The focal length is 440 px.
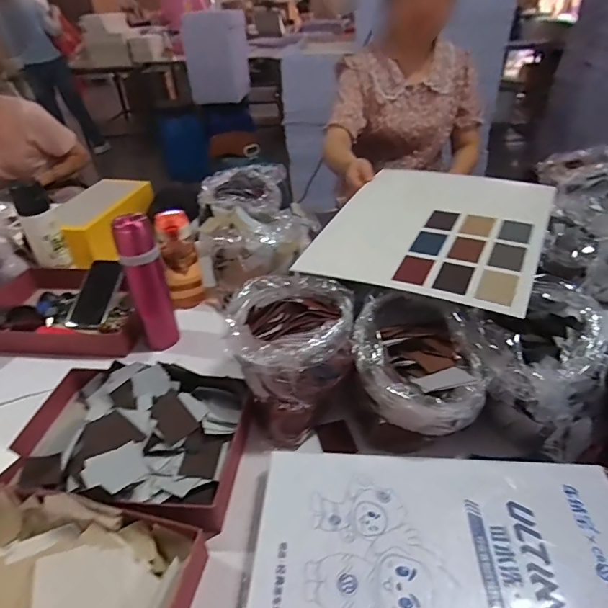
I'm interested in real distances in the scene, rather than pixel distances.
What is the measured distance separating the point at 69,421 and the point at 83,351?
0.170 metres

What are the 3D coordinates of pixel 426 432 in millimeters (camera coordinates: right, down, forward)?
(164, 173, 592)

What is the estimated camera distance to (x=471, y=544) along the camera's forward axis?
0.470 m

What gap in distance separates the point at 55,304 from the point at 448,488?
0.815 meters

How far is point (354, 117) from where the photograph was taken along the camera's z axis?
4.201ft

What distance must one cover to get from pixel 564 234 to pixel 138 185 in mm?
1025

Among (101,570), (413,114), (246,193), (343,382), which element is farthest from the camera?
(413,114)

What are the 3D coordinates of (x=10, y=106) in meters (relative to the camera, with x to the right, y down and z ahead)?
(-0.908, -0.611, 1.364)

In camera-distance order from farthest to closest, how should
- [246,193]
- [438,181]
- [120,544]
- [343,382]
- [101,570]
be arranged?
[246,193], [438,181], [343,382], [120,544], [101,570]

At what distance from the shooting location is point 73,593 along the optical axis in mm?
425

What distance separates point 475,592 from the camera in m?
0.433

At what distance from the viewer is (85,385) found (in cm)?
70.1

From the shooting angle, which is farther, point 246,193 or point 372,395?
point 246,193

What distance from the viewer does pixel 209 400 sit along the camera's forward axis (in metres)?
0.660

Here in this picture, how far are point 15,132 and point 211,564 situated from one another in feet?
4.835

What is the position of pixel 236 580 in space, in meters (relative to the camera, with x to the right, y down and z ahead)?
(-0.075, 0.307, 0.490)

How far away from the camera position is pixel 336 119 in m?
1.310

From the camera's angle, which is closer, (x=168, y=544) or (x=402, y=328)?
(x=168, y=544)

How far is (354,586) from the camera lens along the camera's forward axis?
442 millimetres

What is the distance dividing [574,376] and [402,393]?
0.713ft

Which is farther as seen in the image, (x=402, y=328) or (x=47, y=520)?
(x=402, y=328)

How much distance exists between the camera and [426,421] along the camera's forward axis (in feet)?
1.816

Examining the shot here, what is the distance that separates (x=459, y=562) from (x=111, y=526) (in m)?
0.381
